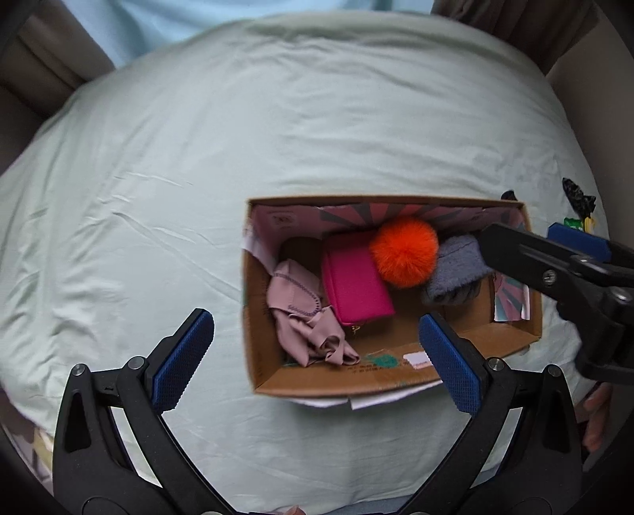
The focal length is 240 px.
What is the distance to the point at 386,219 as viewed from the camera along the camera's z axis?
0.244 m

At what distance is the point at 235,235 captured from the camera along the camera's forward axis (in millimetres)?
297

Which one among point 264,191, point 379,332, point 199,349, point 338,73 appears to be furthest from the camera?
point 338,73

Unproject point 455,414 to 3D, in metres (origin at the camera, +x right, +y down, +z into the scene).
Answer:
(0.194, 0.235, 0.241)

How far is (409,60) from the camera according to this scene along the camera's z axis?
1.187ft

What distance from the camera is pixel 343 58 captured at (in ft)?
1.176

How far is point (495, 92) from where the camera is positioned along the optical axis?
1.160 ft

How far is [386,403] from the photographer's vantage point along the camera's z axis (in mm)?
251

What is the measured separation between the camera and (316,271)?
282 millimetres

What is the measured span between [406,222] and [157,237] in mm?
326

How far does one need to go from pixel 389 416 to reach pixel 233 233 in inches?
12.25

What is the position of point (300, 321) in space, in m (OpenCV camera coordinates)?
(-0.016, 0.074, 0.235)

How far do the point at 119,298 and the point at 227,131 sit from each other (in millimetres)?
312

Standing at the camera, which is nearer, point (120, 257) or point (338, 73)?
point (120, 257)

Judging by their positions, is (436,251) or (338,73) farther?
(338,73)

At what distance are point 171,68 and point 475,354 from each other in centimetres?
67.4

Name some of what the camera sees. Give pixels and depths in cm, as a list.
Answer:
- orange pompom (403,252): 22.2 cm
- pink cloth (301,308): 24.3 cm
- magenta pouch (354,281): 24.6 cm
- open cardboard box (340,380): 19.2 cm

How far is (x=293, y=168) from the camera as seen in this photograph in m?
0.316
